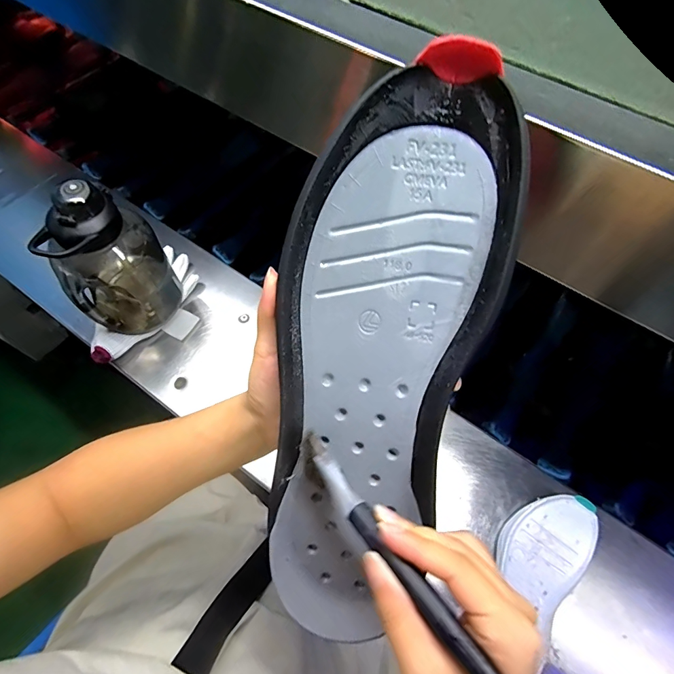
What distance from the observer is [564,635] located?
0.450 meters

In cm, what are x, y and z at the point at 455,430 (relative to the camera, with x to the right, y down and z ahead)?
(16.7, 13.1, 54.9)

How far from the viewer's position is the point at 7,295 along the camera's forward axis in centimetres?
98.2

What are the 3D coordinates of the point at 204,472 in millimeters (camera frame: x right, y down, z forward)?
(-99, 101, 292)

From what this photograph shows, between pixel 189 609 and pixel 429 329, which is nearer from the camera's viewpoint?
pixel 429 329

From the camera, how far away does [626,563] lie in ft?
1.551

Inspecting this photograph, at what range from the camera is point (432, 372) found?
0.782 ft

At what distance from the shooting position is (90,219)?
1.451 feet

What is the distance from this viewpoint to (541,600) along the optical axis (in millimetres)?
439

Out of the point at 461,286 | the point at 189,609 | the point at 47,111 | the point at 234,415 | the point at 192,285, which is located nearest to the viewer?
the point at 461,286

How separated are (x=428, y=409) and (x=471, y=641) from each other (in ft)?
0.368

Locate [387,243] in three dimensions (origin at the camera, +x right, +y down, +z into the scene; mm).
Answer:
(30, -55, 229)

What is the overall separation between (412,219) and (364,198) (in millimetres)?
29

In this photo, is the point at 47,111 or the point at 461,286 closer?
the point at 461,286

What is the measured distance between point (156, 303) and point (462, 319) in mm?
498

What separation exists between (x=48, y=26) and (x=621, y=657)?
1.579 metres

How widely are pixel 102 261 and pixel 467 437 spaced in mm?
572

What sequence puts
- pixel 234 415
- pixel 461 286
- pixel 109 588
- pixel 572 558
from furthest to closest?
pixel 572 558 → pixel 109 588 → pixel 234 415 → pixel 461 286

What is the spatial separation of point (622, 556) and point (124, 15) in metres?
0.799

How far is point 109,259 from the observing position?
558 mm

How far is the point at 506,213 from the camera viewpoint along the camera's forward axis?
207 mm

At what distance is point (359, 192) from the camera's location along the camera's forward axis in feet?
0.727

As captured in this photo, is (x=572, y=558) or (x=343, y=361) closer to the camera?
(x=343, y=361)
